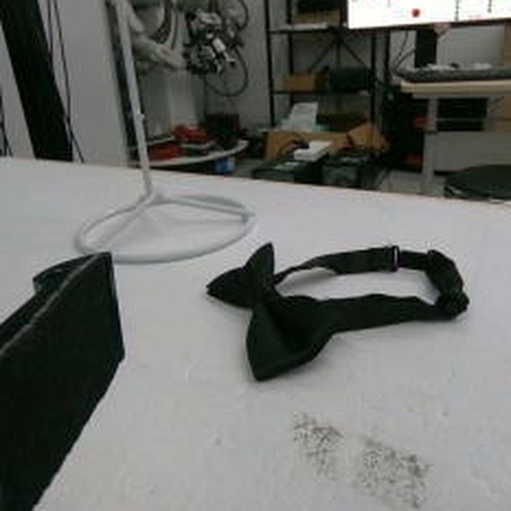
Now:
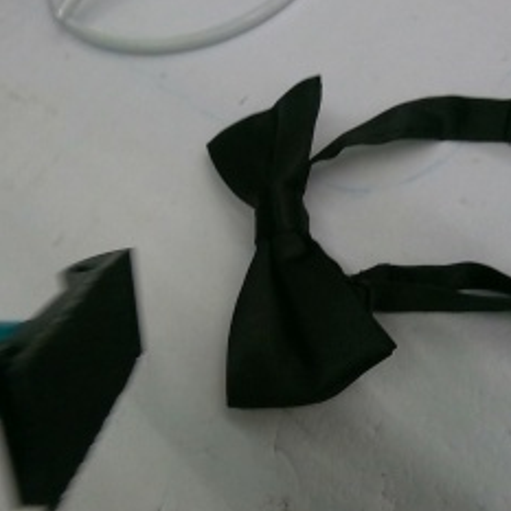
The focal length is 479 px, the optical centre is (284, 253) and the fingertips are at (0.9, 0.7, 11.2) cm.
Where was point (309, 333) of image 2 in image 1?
[298, 325]
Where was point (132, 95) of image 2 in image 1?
[147, 278]
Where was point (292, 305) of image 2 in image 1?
[284, 319]
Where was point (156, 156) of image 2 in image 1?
[171, 298]
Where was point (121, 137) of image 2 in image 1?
[144, 293]
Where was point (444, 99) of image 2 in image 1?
[335, 254]
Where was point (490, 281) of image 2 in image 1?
[387, 299]
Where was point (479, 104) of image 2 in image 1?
[353, 254]
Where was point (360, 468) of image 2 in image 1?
[345, 393]
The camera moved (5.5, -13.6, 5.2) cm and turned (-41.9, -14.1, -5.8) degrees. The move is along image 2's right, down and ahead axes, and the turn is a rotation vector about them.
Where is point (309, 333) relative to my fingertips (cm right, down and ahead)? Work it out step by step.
Match in image 1: (298, 325)
Lens distortion: small
With the camera's turn undone = (298, 325) rotated by (41.9, 14.1, 5.8) degrees = (452, -60)
Parallax in y = -60 − 333 = -393 px
Pixels from centre = -60 − 253 = -313 px
Depth = (focal length × move down − pixels from centre × move ahead) / parallax = (479 × (-13.6) − (-313) × 5.2) / (-393) = (-6514.4 − (-1627.6)) / (-393) = -4886.8 / (-393) = 12.4 cm
Right of the camera = (x − centre x) × depth / focal length = (309 − 284) × 12.4 / 479 = 0.6 cm
Down from the camera = (y − centre y) × depth / focal length = (333 − 253) × 12.4 / 479 = 2.1 cm
From the fingertips = (right, down, depth) − fingertips = (0.6, 2.1, 12.4) − (0.9, 0.7, 11.2) = (-0.3, 1.4, 1.2) cm
Between the fingers? maybe
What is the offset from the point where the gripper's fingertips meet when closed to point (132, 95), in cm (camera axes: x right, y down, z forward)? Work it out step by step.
Match in image 1: (147, 278)
Lens distortion: small
With the camera's turn undone = (147, 278) rotated by (41.9, 14.1, 5.8) degrees = (272, -139)
Parallax in y = -139 − 95 = -234 px
Pixels from centre = -139 − 253 = -392 px
Depth = (focal length × move down − pixels from centre × move ahead) / parallax = (479 × (-13.6) − (-392) × 5.2) / (-234) = (-6514.4 − (-2038.4)) / (-234) = -4476 / (-234) = 19.1 cm
Right of the camera = (x − centre x) × depth / focal length = (132 − 284) × 19.1 / 479 = -6.1 cm
Down from the camera = (y − centre y) × depth / focal length = (95 − 253) × 19.1 / 479 = -6.3 cm
From the fingertips = (right, down, depth) − fingertips = (-6.1, -6.3, 19.1) − (0.9, 0.7, 11.2) = (-7.0, -7.0, 7.9) cm
Between the fingers? no
